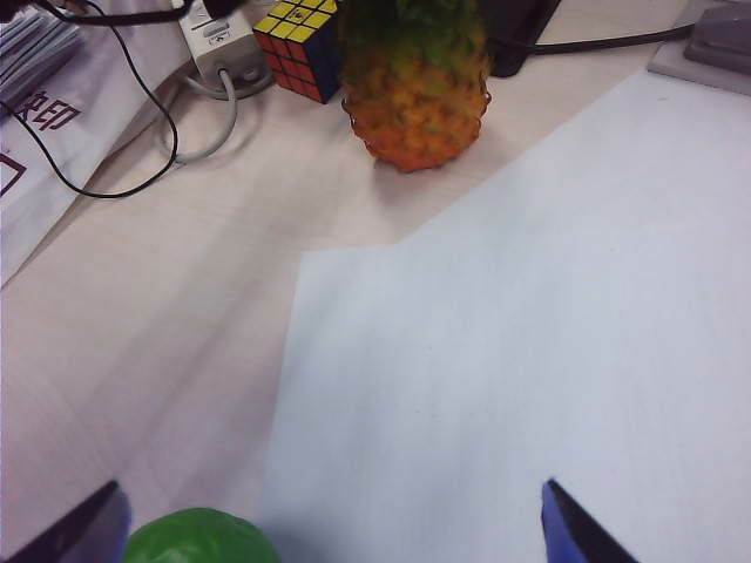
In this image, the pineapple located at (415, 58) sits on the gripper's right.
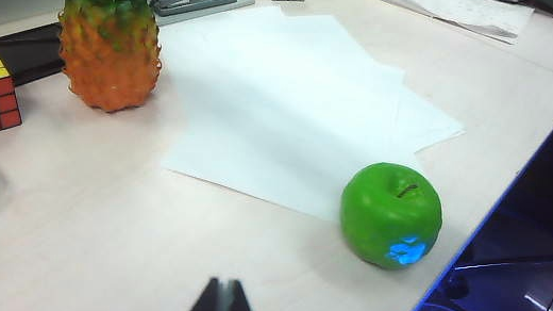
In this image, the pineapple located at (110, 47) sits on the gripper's left.
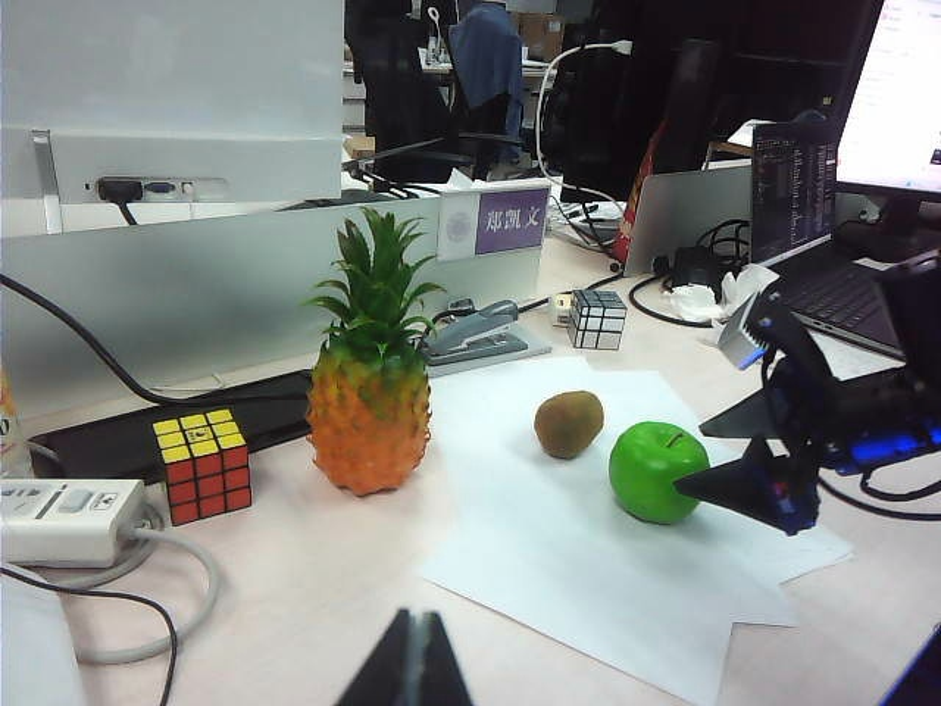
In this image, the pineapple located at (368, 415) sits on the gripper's left.
